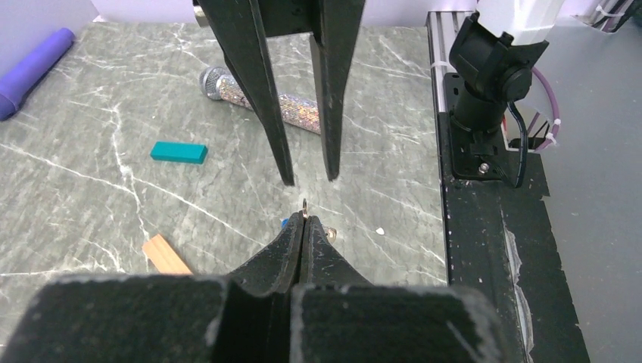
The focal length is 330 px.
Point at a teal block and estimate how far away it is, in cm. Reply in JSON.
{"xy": [179, 153], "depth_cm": 45.4}
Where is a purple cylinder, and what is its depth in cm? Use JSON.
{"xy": [33, 63], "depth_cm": 57.0}
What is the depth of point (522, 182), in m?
0.40
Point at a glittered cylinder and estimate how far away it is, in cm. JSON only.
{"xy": [228, 90], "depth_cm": 48.7}
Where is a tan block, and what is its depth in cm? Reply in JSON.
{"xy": [165, 255], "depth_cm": 36.8}
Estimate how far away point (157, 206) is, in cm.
42.2
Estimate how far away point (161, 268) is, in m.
0.36
